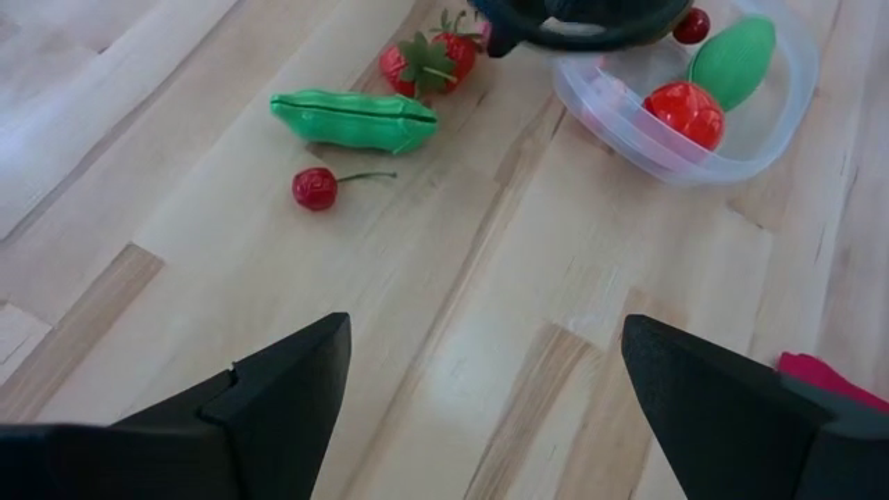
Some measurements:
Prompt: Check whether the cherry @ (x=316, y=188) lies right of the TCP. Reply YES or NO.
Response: NO

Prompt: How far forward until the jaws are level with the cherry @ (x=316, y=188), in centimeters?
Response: Estimated 14.7 centimeters.

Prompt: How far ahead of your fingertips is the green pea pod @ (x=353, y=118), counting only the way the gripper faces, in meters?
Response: I'd say 0.168 meters.

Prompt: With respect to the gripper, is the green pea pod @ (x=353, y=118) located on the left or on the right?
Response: Left, no doubt.

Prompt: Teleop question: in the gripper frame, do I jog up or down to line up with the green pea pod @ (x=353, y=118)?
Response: Go up.

